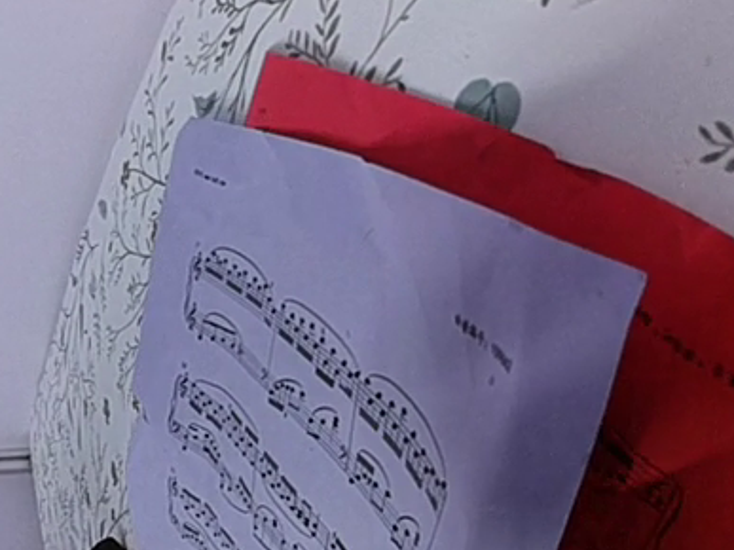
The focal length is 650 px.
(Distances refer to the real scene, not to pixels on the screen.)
**Distance of the spot at [611, 141] relative to the spot at [440, 539]?**
Roughly 8.4 cm in a straight line.

**Give the 3D distance separating the spot at [294, 459] and the spot at [577, 164].**
Estimated: 10.9 cm.

**Which lies at a shorter distance from the camera: the spot at [33, 433] or the spot at [532, 2]?**
The spot at [532, 2] is closer.

**which is nearer, the spot at [294, 459] or the spot at [440, 539]**
The closer one is the spot at [440, 539].

**How far away from the viewer does the spot at [442, 403] sit?**
It's roughly 12.5 cm from the lens.

